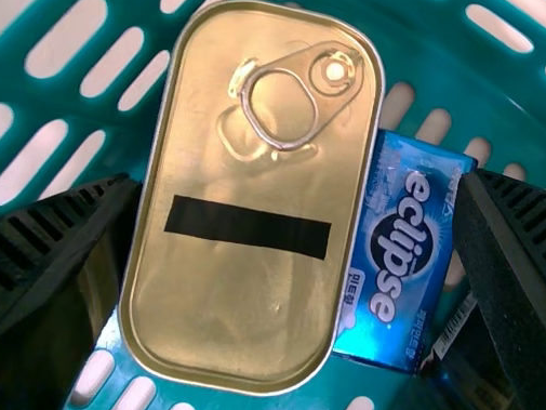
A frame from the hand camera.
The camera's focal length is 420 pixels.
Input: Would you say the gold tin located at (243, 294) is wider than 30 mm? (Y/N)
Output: Y
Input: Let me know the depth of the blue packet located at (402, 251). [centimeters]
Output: 14.0
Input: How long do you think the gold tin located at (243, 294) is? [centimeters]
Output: 10.1
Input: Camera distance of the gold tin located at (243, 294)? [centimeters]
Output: 11.1
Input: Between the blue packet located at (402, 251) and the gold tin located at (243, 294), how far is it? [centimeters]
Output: 5.5
